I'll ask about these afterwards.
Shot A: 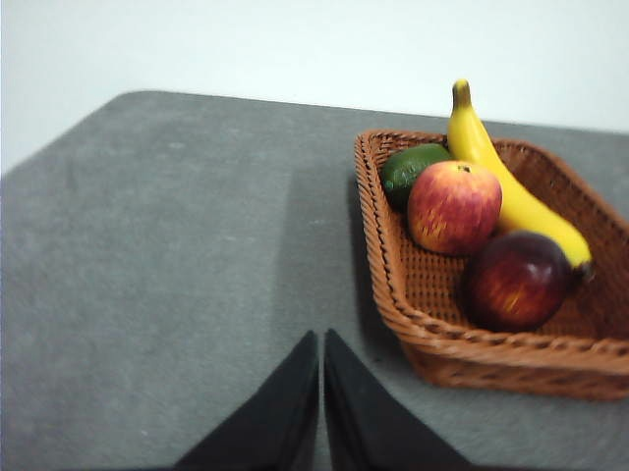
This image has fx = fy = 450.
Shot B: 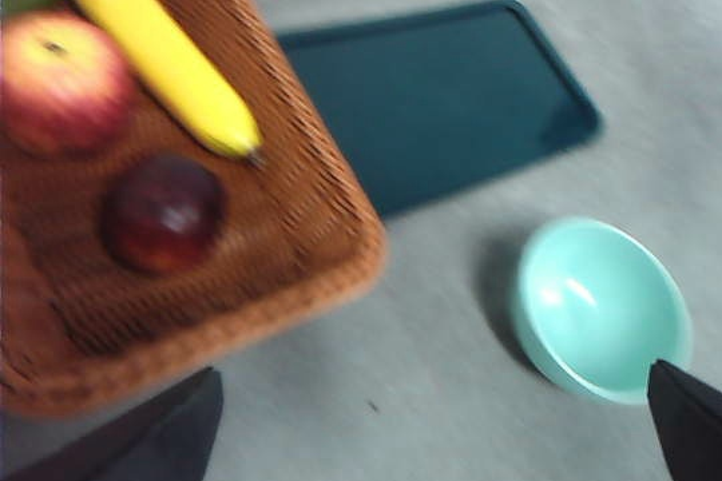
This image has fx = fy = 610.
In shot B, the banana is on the left.
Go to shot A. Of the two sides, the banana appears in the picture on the right.
